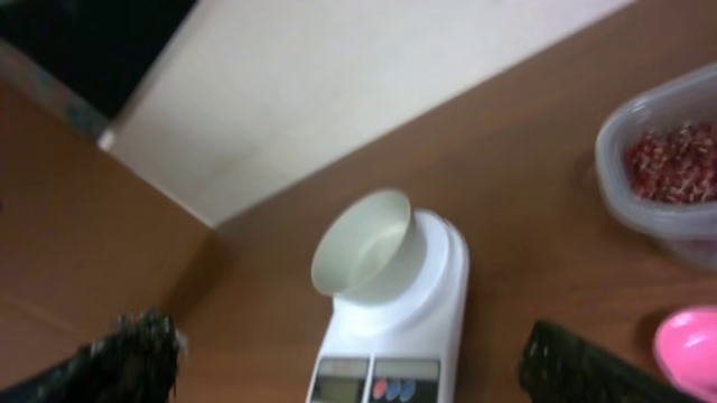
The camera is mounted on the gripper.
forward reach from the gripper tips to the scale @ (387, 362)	15.6cm
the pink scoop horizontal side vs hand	Right
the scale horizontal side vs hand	Right
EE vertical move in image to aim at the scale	Down
